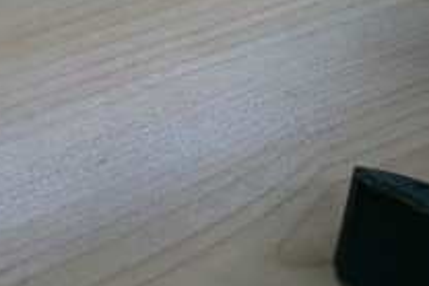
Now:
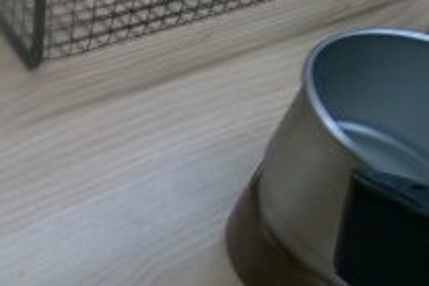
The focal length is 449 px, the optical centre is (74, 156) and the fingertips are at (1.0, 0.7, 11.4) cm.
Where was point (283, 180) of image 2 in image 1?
out of view
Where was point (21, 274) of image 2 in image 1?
[102, 162]
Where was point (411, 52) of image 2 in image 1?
out of view
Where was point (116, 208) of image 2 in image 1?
[262, 71]
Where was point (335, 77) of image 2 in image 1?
out of view
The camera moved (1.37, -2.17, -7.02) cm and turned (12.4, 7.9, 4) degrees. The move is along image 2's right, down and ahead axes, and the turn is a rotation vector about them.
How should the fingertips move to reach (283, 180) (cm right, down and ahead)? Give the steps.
Match in image 1: out of view, so can't triangulate
Estimated depth ≈ 13.9 cm
Right of the camera = (x − centre x) × depth ÷ focal length = (283 − 74) × 13.9 ÷ 449 = 6.5 cm
Down from the camera = (y − centre y) × depth ÷ focal length = (180 − 156) × 13.9 ÷ 449 = 0.7 cm
From the fingertips = (right, down, depth) − fingertips = (6.5, 0.7, 13.9) − (1.0, 0.7, 11.4) = (5.5, 0.0, 2.5) cm
Between the fingers? no
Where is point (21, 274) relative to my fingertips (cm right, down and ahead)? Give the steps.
Match in image 1: (102, 162)
Lens distortion: small
Without the rotation = (102, 162) rotated by (-12.4, -7.9, -4) degrees = (44, 261)
Parallax in x = 44 − 21 = 23 px
Pixels from centre = 44 − 74 = -30 px
Depth = (focal length × move right − pixels from centre × move ahead) ÷ parallax = (449 × 1.37 − (-30) × (-7.02)) ÷ 23 = (615.13 − 210.6) ÷ 23 = 404.53 ÷ 23 = 17.6 cm
Right of the camera = (x − centre x) × depth ÷ focal length = (21 − 74) × 17.6 ÷ 449 = -2.1 cm
Down from the camera = (y − centre y) × depth ÷ focal length = (274 − 156) × 17.6 ÷ 449 = 4.6 cm
From the fingertips = (right, down, depth) − fingertips = (-2.1, 4.6, 17.6) − (1.0, 0.7, 11.4) = (-3.1, 3.9, 6.2) cm
Between the fingers? no
